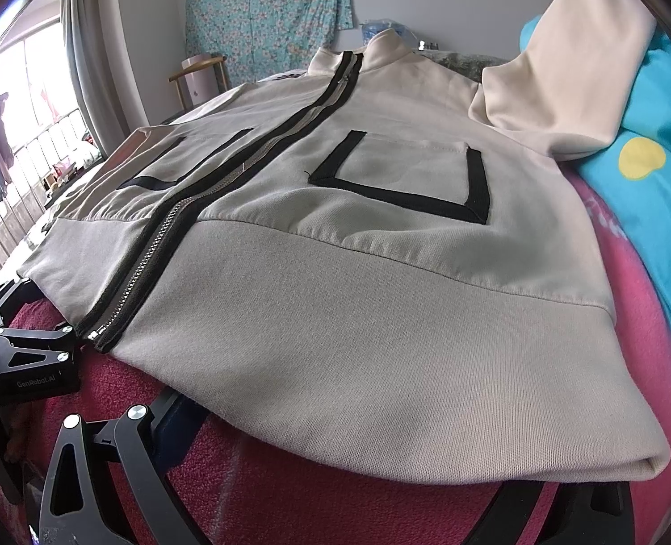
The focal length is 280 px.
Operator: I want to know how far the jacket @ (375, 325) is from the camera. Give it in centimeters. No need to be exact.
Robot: 10 cm.
